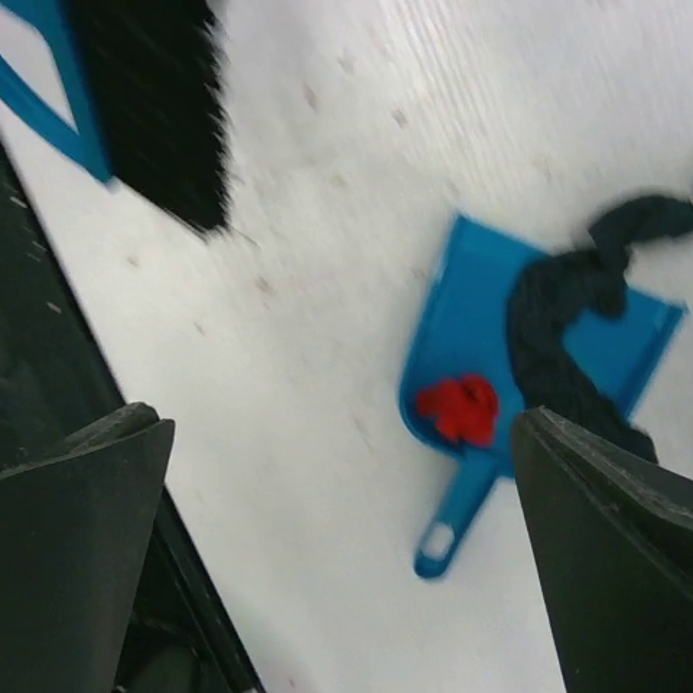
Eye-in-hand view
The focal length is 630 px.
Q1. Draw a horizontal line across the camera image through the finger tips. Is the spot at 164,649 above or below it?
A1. below

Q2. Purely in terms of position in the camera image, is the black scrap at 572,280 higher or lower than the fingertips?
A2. higher

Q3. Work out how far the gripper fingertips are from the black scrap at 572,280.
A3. 19.3cm

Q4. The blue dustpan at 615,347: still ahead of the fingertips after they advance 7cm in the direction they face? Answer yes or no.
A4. yes

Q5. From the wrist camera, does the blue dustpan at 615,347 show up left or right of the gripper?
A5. right

